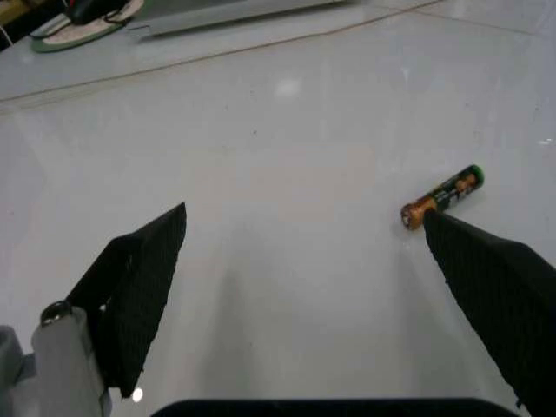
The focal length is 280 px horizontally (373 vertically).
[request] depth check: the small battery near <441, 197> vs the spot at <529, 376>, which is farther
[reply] Of the small battery near <441, 197> and the spot at <529, 376>, the camera is farther from the small battery near <441, 197>.
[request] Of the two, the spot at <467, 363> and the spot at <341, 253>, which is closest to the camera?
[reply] When the spot at <467, 363> and the spot at <341, 253> are compared by distance to the camera, the closer is the spot at <467, 363>.
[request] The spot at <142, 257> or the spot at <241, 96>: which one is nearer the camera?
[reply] Looking at the spot at <142, 257> and the spot at <241, 96>, the camera sits closer to the spot at <142, 257>.
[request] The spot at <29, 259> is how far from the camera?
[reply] The range from the camera to the spot at <29, 259> is 16.7cm.
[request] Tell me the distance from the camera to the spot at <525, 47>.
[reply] The z-distance from the camera to the spot at <525, 47> is 20.3cm.
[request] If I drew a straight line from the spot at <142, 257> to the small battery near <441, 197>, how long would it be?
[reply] The segment joining the spot at <142, 257> and the small battery near <441, 197> has a length of 12.6cm.
